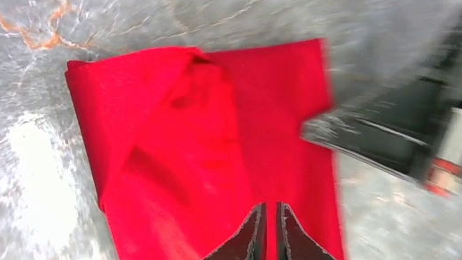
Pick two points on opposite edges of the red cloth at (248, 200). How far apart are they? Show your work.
Real span ≈ 15.3 cm
Edges: (105, 211), (334, 194)
Apparent span = √((334 - 105)² + (211 - 194)²) = 230 px
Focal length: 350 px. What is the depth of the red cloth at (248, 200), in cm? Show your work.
Distance from the camera = focal length × real span / apparent span = 350 × 15.3 / 230 = 23.3 cm
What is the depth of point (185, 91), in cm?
20.7
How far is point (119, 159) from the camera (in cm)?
19.2
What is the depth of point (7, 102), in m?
0.181
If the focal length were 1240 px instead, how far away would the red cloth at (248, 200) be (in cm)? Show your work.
Distance from the camera = focal length × real span / apparent span = 1240 × 15.3 / 230 = 82.5 cm
